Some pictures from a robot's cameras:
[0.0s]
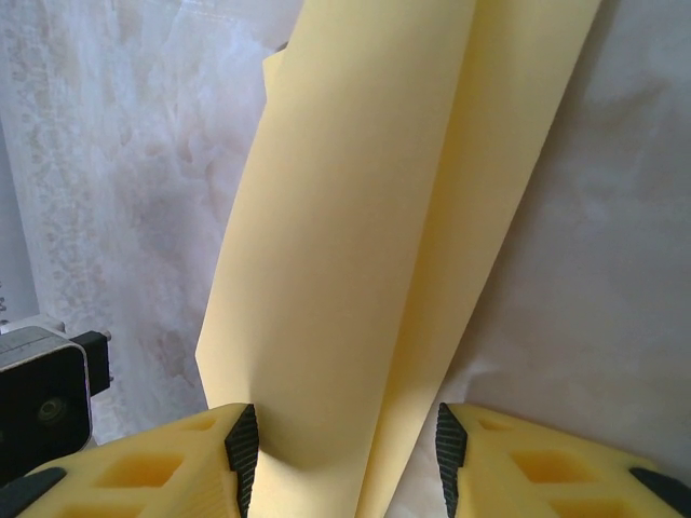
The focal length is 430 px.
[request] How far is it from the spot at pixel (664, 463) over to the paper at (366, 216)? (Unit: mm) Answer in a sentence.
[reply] The distance is about 67 mm.
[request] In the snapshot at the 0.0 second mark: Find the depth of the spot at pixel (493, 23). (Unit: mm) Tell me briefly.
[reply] Roughly 72 mm from the viewpoint.
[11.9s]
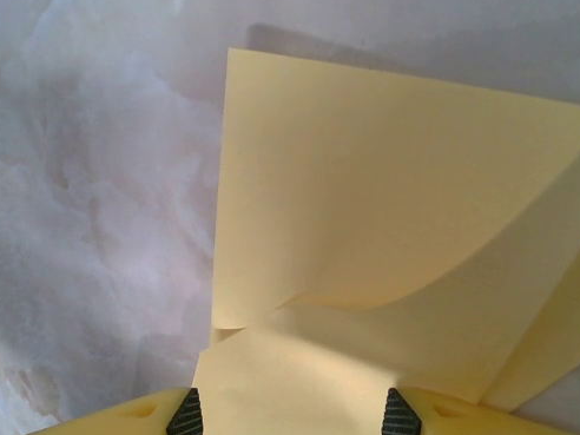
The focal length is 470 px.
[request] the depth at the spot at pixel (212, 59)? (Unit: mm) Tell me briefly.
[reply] 104 mm.
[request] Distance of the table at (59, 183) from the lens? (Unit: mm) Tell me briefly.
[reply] Estimated at 157 mm.
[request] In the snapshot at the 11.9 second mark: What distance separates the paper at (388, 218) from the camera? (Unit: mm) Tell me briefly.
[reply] 85 mm.
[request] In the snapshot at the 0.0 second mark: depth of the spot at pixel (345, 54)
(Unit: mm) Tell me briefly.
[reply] Approximately 89 mm.
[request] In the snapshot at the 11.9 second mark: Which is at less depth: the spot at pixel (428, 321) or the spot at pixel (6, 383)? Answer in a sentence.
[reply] The spot at pixel (428, 321) is nearer.
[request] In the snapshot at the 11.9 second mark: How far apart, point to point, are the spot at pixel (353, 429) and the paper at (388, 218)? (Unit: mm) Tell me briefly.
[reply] approx 47 mm
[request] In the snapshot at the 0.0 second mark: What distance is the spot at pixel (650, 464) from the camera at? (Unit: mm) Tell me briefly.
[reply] Somewhere near 65 mm.
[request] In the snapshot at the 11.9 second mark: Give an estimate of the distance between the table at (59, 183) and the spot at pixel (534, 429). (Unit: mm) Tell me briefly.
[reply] About 152 mm.
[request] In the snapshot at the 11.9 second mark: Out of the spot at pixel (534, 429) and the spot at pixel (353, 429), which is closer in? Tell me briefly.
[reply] The spot at pixel (534, 429), by the look of it.
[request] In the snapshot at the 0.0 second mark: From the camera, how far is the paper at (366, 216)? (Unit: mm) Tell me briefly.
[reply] Close to 92 mm.
